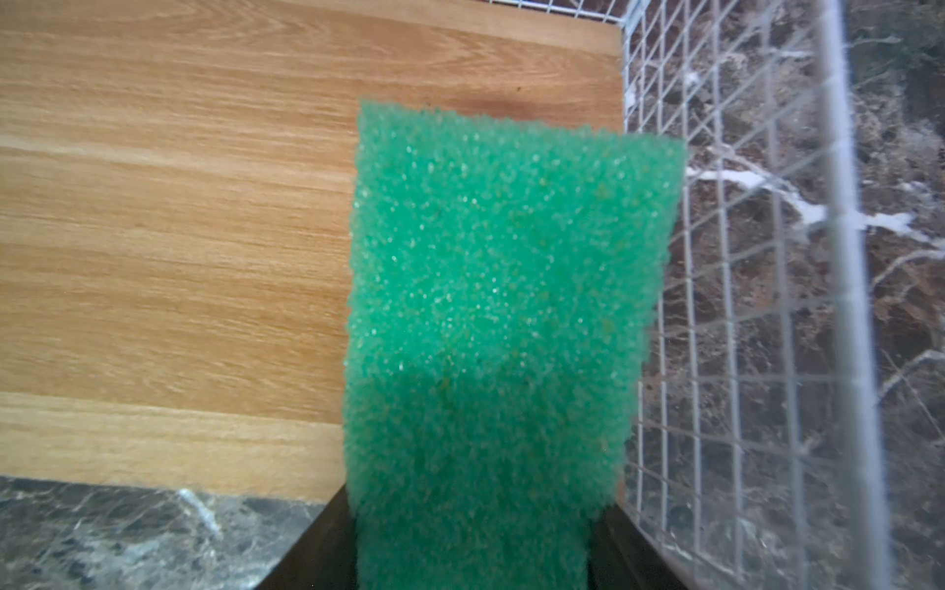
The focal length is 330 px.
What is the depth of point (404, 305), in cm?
6.5
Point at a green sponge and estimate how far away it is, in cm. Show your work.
Pixel: (513, 222)
Endpoints: (349, 344), (636, 378)
Size in the image = sqrt((636 - 349)**2 + (378 - 344)**2) = 289 px
Physical size ~ 5.7 cm
Depth = focal length * physical size / size in the image = 330 * 5.7 / 289 = 6.5 cm
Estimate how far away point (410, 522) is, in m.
0.068
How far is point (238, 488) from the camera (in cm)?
10.3
